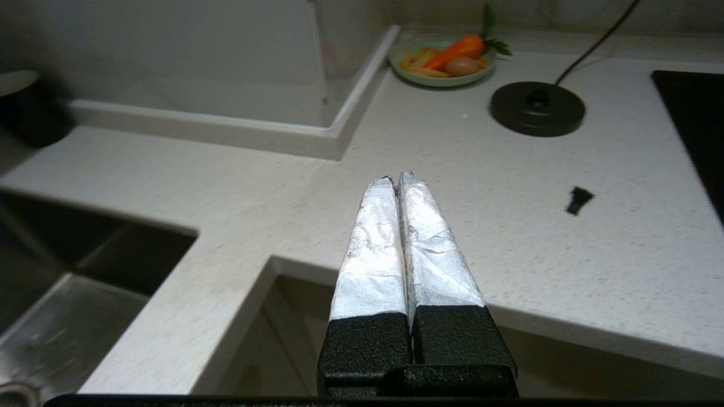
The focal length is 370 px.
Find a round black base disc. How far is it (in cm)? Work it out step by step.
Position in the image: (536, 108)
Endpoints: (491, 101), (583, 116)
Size in the image = sqrt((583 - 491)**2 + (116 - 101)**2) = 93 px
Actual size ~ 13.2 cm
Depth = focal length * actual size / size in the image = 370 * 13.2 / 93 = 52.5 cm
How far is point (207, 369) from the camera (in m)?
0.33
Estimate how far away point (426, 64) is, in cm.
65.5
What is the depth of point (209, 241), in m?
0.43
